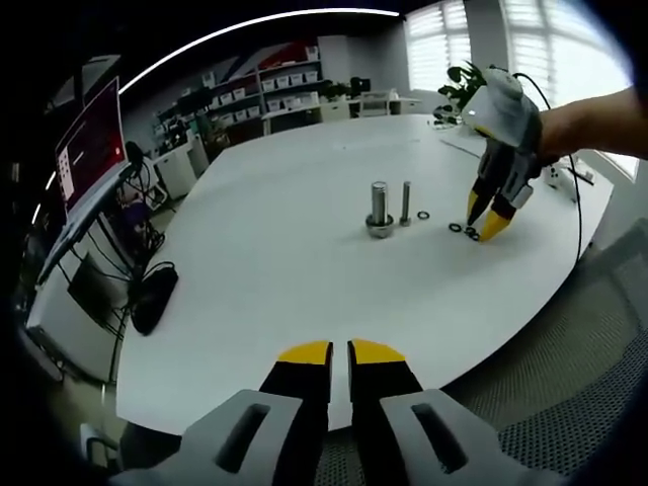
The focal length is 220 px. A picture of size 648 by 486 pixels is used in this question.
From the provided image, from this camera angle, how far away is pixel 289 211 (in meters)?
0.35

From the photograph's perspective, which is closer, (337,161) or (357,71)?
(337,161)

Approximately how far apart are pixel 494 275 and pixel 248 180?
0.55 metres

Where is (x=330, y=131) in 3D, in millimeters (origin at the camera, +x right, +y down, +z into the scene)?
(-25, -491, 817)

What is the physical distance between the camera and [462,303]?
0.18m

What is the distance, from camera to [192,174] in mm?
2850

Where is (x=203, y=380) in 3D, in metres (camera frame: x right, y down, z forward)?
(-0.132, 0.132, 0.151)

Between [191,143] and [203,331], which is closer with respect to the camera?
[203,331]

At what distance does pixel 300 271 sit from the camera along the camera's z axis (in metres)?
0.25

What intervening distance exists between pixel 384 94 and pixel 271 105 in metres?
2.91

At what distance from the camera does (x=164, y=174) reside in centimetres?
239.9

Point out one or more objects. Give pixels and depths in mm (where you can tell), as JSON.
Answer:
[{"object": "monitor", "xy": [86, 142]}, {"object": "washers", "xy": [456, 228], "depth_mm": 264}, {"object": "potted plant", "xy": [458, 86], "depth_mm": 653}]

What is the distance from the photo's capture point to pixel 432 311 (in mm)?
184

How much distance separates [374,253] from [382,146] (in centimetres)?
44.5

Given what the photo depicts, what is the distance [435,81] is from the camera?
2.52 m

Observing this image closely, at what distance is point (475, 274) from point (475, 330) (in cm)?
7.1

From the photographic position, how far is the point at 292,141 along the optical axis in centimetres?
76.3

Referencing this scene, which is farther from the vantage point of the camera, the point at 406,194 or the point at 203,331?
the point at 406,194
